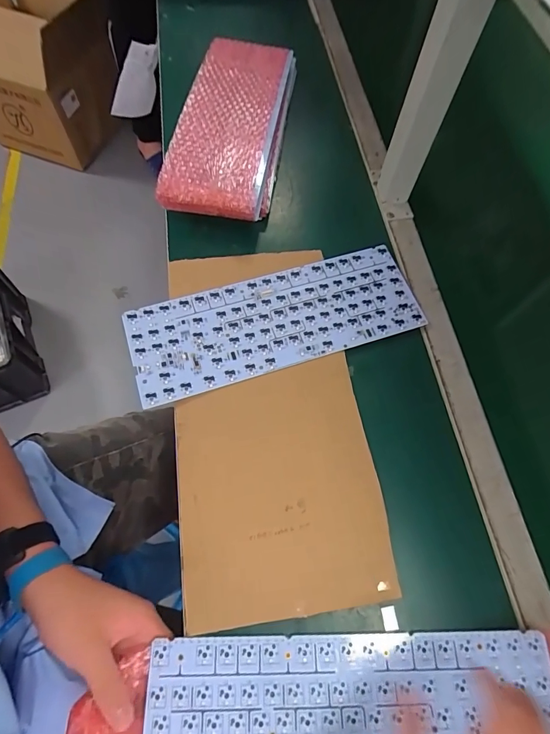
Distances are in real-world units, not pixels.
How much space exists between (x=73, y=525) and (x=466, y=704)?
0.45m

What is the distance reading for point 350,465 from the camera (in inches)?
15.83

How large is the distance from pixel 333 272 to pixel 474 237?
0.965 feet

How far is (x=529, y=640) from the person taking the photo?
0.35 meters

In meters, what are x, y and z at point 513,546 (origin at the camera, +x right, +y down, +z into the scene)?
(0.235, 0.177, 0.385)

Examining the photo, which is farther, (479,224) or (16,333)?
(16,333)

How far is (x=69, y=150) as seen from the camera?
1417 mm

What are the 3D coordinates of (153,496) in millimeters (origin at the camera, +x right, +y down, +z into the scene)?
(-175, 187, 564)

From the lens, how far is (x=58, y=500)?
1.628ft

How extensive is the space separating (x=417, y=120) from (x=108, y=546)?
0.67 metres

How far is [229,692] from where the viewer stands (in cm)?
32.7

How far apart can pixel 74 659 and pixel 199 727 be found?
0.12m

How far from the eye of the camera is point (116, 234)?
4.408 feet

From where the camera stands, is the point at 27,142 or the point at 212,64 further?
the point at 27,142

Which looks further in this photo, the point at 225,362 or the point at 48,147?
the point at 48,147

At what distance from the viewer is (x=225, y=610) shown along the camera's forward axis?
35.3 centimetres

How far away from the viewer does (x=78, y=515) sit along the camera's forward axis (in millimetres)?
496

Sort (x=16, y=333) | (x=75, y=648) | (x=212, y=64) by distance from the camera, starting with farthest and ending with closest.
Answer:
(x=16, y=333)
(x=212, y=64)
(x=75, y=648)

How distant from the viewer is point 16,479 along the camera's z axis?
400 millimetres

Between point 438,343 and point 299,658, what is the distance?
35.7 cm

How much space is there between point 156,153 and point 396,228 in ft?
4.42

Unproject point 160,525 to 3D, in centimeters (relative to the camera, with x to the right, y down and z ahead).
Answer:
(-17.5, 24.1, 59.4)

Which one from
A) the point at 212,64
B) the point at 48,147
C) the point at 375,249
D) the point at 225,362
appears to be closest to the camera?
the point at 225,362
